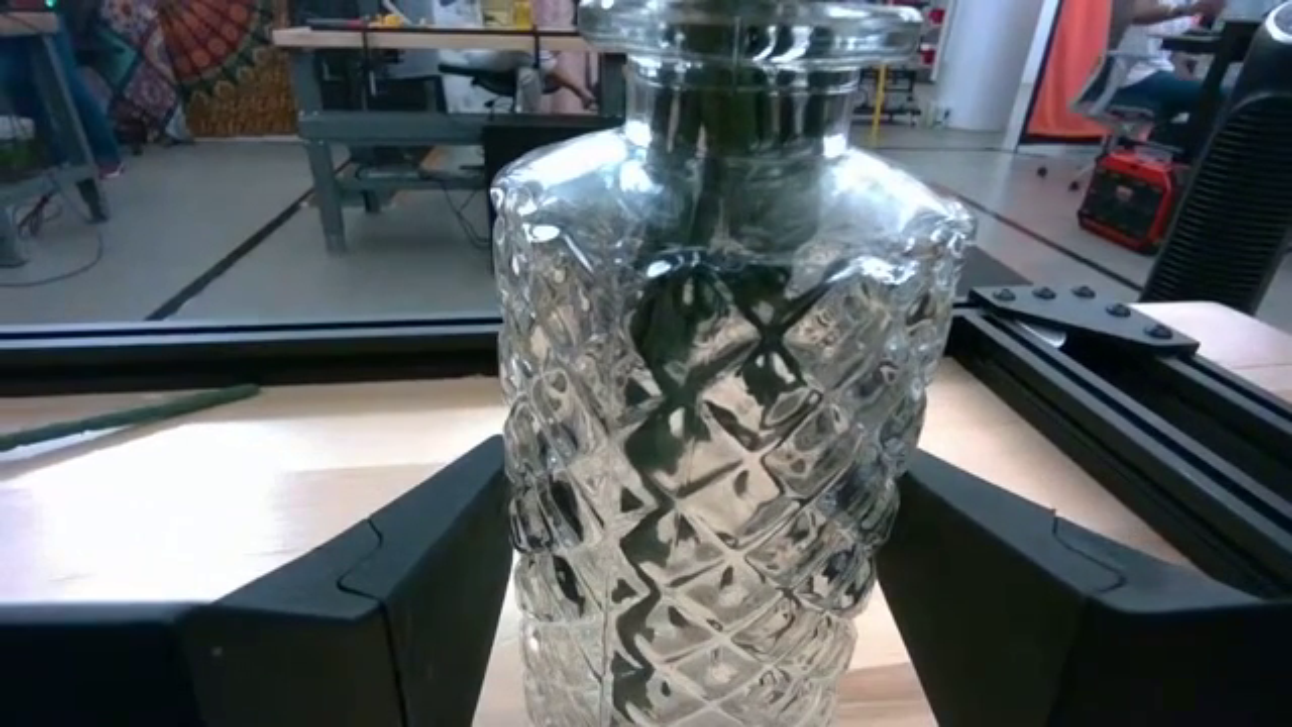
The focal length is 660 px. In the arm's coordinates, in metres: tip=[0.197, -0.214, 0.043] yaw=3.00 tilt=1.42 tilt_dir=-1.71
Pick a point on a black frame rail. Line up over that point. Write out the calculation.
Black frame rail: at (1145, 429)
Where the gripper would land: (688, 701)
Offset right in the image ≈ 0.154 m
Offset up in the image ≈ 0.088 m
Image right, in the arm's axes = (cos(yaw), sin(yaw)) = (cos(3.00), sin(3.00)) = (-0.990, 0.141)
Image up, in the arm's axes = (-sin(yaw), cos(yaw)) = (-0.141, -0.990)
Move = offset right · image right + offset up · image up = 0.154 · (-0.990, 0.141) + 0.088 · (-0.141, -0.990) = (-0.165, -0.065) m
Target = tip + move = (0.197, -0.214) + (-0.165, -0.065) = (0.032, -0.279) m
Length of the move = √((-0.165)² + (-0.065)²) = 0.177 m
Already lined up (within 0.02 m)? 0.177 ≥ 0.02, so no
